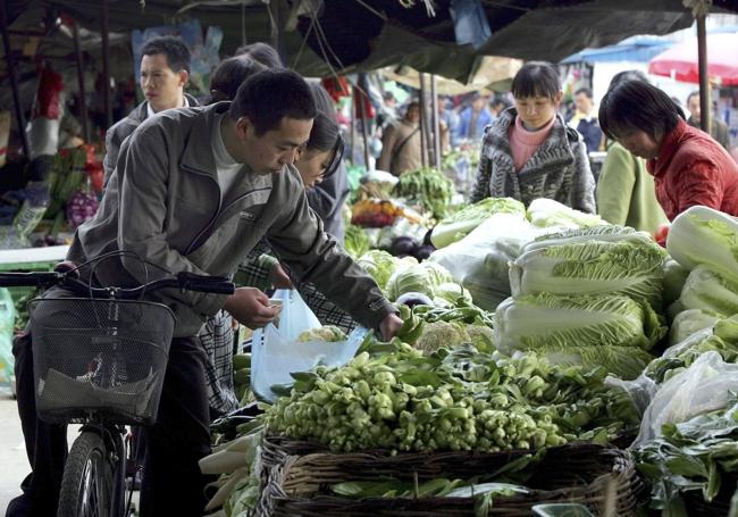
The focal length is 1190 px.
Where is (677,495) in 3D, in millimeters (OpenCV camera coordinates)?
(760, 585, 2928)

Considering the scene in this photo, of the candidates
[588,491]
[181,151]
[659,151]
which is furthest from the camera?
[659,151]

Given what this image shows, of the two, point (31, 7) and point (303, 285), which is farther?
point (31, 7)

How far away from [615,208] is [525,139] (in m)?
0.84

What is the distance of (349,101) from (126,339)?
1716cm

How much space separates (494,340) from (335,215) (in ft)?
7.16

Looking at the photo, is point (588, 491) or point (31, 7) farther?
point (31, 7)

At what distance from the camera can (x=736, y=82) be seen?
18.7m

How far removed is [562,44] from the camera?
10.9 m

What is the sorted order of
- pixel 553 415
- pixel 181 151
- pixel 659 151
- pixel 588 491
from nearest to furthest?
pixel 588 491 → pixel 553 415 → pixel 181 151 → pixel 659 151

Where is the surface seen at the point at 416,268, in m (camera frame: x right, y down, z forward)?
(0.25, 0.06, 6.41)

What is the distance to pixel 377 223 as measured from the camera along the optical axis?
11.4 metres

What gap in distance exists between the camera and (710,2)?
27.6ft

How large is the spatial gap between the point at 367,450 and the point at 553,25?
8142 millimetres

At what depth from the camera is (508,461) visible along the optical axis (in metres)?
2.98

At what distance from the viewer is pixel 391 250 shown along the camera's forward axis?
34.6ft

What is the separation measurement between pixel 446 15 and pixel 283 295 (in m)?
6.64

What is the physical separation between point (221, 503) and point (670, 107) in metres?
2.61

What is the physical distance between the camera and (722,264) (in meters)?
3.96

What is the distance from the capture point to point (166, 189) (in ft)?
13.6

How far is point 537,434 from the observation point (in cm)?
303

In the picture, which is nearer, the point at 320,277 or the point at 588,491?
the point at 588,491

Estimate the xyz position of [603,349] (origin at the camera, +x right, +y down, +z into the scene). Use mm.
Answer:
(786, 304, 3980)
